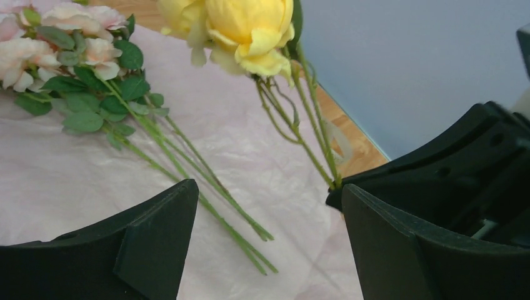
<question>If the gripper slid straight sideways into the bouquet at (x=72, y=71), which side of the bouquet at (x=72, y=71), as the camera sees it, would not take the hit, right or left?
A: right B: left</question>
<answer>B</answer>
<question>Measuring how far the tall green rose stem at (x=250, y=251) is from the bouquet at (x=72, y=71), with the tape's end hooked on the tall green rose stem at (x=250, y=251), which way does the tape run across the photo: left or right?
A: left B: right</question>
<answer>A</answer>
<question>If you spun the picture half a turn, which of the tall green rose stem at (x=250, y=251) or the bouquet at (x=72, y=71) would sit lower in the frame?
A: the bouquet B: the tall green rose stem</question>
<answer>A</answer>
